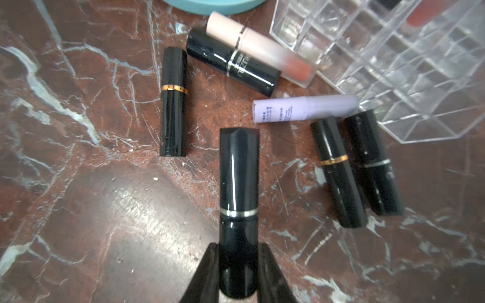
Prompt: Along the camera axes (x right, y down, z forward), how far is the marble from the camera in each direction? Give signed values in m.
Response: -0.104, 0.047, 0.141

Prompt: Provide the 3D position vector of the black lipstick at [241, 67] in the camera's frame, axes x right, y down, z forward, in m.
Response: 0.004, -0.059, 0.128

